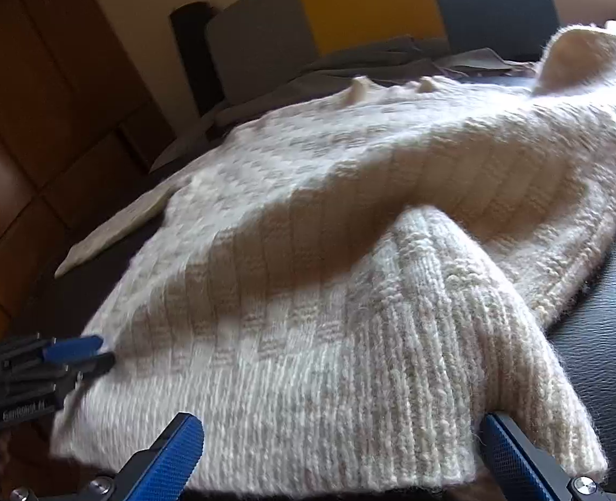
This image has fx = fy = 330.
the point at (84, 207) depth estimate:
39.1 inches
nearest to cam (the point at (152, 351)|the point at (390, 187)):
The point at (390, 187)
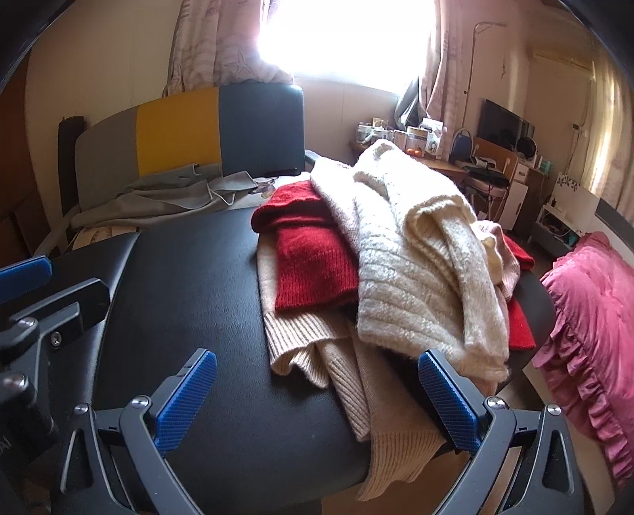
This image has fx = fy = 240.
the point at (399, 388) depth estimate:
8.4 inches
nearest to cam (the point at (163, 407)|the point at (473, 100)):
The point at (163, 407)
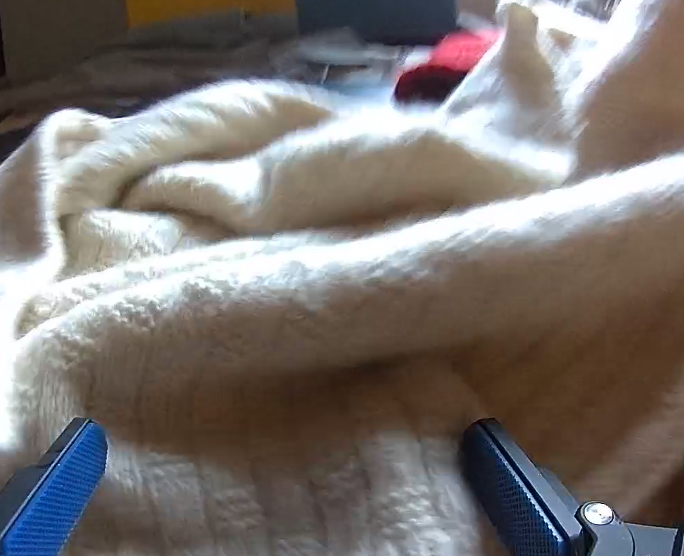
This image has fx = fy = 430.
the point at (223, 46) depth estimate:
28.4 inches
